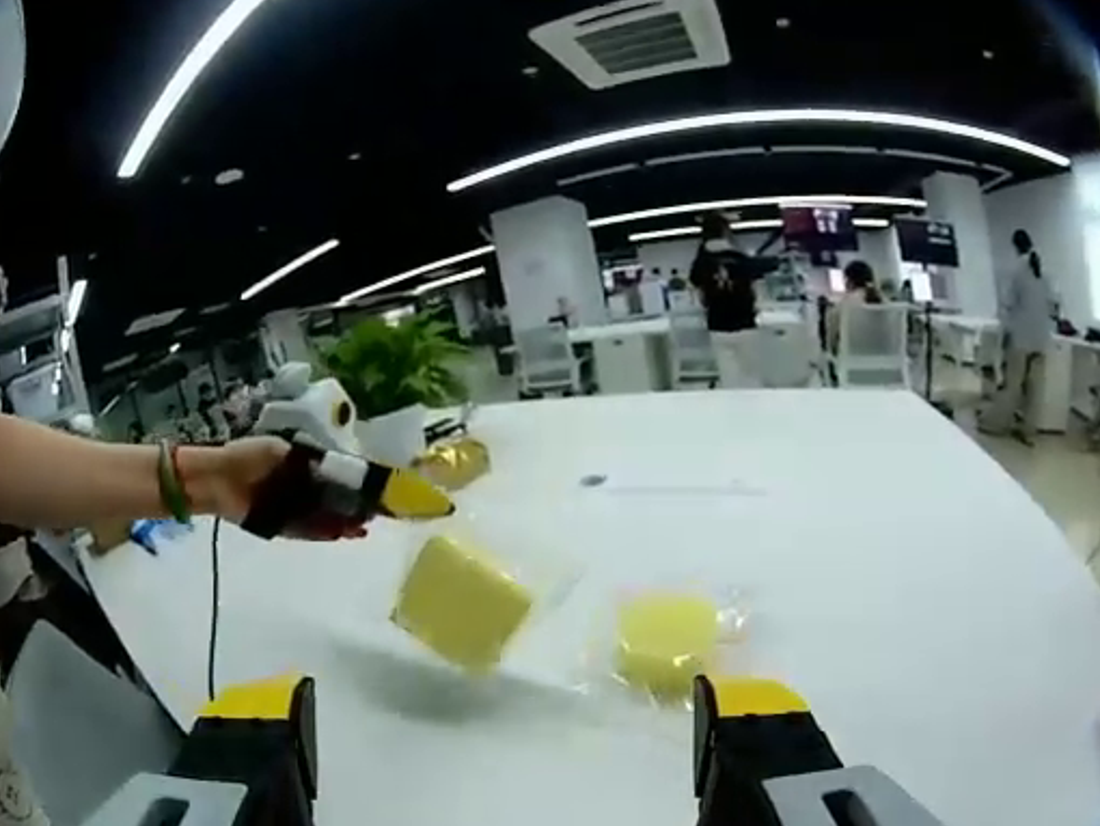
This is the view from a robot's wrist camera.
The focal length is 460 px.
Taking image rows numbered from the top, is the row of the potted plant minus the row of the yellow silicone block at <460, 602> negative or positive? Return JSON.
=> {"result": "negative"}
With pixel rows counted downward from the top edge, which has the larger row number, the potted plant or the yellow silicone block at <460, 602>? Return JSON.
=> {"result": "the yellow silicone block"}
